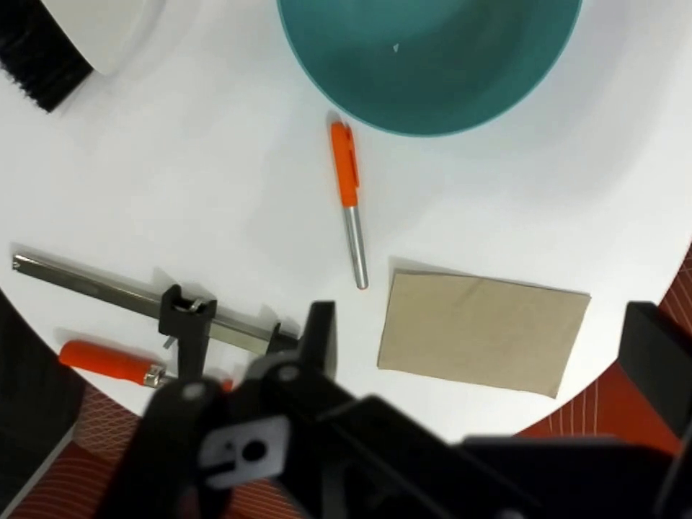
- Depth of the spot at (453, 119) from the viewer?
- It's 33 centimeters away.
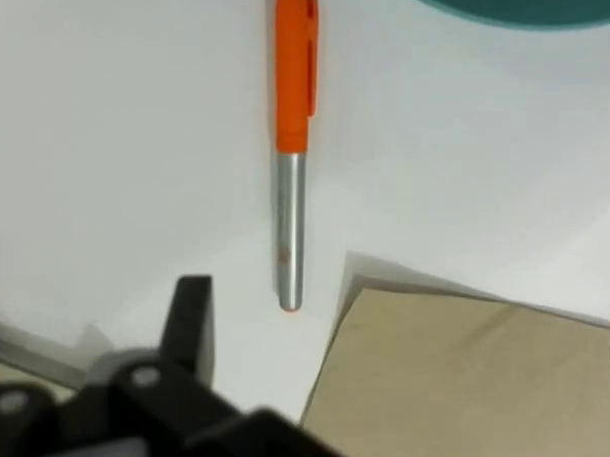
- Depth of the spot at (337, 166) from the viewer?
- It's 31 centimeters away.
